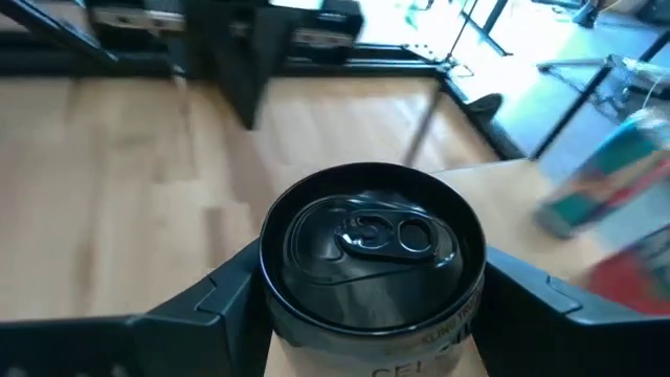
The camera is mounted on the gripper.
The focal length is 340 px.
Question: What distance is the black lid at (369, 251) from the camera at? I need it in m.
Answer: 0.075

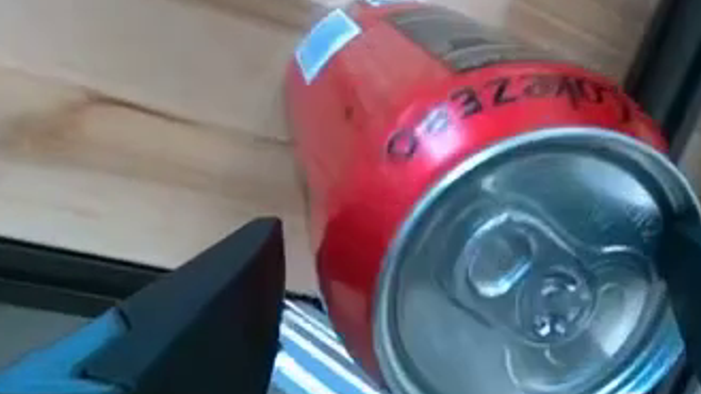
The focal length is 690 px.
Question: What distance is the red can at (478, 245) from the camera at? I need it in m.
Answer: 0.098

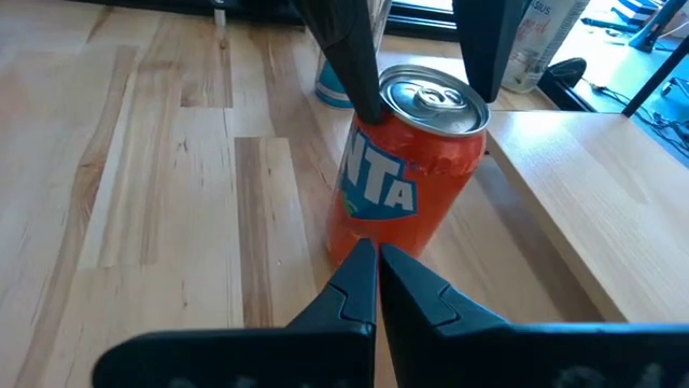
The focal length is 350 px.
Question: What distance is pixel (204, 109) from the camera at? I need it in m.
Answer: 0.305

